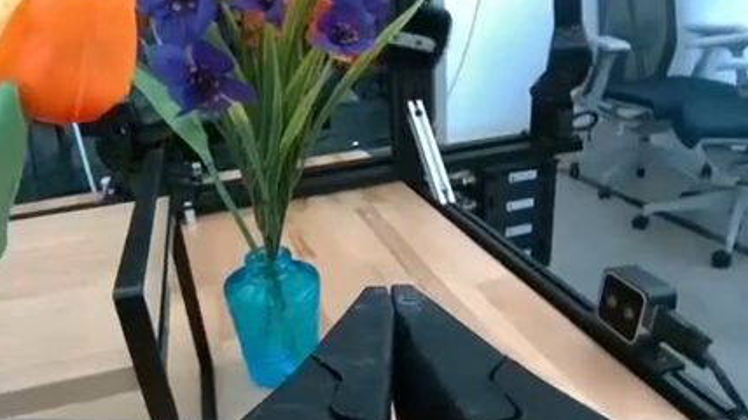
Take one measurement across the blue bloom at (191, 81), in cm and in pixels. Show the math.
True size ≈ 2.5 cm
Opposite edges: (170, 95), (229, 58)
Size in pixels = √((229 − 170)² + (95 − 58)²) = 70 px
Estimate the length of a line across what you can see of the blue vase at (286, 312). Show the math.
True size ≈ 6.3 cm
Opposite edges: (234, 328), (318, 303)
Size in pixels = √((318 − 234)² + (328 − 303)²) = 88 px
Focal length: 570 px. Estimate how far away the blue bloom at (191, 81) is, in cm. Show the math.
Depth = focal length × true size / size in pixels = 570 × 2.5 / 70 = 20.4 cm
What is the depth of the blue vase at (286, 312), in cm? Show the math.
Depth = focal length × true size / size in pixels = 570 × 6.3 / 88 = 40.8 cm
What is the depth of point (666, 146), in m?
3.035
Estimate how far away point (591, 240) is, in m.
2.468
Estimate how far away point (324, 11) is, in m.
0.274
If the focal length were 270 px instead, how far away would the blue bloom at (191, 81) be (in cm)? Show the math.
Depth = focal length × true size / size in pixels = 270 × 2.5 / 70 = 9.6 cm
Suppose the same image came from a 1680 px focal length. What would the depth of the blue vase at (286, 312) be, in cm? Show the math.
Depth = focal length × true size / size in pixels = 1680 × 6.3 / 88 = 120.3 cm
